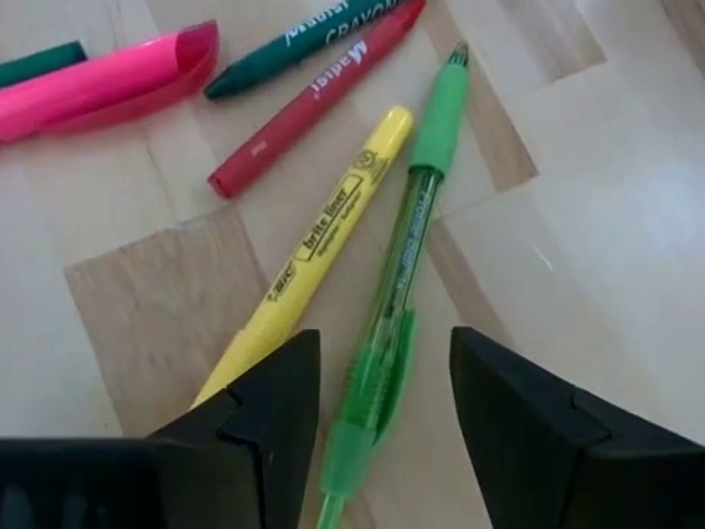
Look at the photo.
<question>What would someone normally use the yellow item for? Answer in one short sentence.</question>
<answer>It is a highlighter, used for marking important text on a page.</answer>
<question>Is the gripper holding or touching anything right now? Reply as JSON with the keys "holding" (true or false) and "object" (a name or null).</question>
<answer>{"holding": false, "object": null}</answer>
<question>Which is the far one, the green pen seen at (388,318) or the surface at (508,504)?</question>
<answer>The green pen seen at (388,318).</answer>
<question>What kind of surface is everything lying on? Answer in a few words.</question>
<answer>A light wood-patterned surface</answer>
